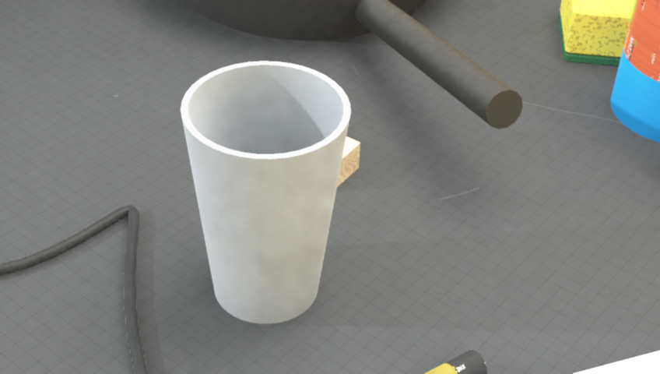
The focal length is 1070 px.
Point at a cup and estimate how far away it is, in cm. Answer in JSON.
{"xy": [265, 193], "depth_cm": 45.8}
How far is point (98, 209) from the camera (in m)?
0.582
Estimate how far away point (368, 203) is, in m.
0.594
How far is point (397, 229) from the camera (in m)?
0.578
